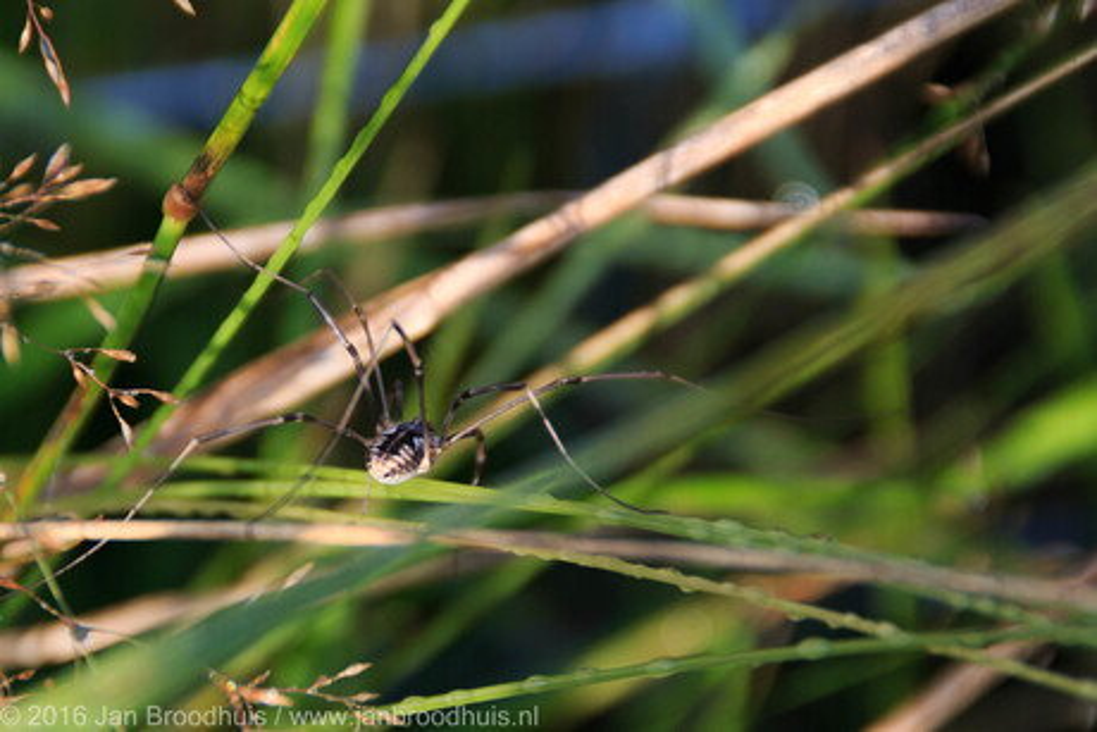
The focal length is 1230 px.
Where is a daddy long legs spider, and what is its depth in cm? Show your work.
Location: (389, 427)
Edge pixels: (65, 566), (695, 385)
Size in pixels = √((695 − 65)² + (566 − 385)²) = 655 px
Physical size ≈ 4.8 cm
Depth = focal length × physical size / size in pixels = 1230 × 4.8 / 655 = 9.0 cm
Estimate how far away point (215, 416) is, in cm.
8.6
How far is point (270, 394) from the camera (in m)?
0.087
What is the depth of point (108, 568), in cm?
9.6
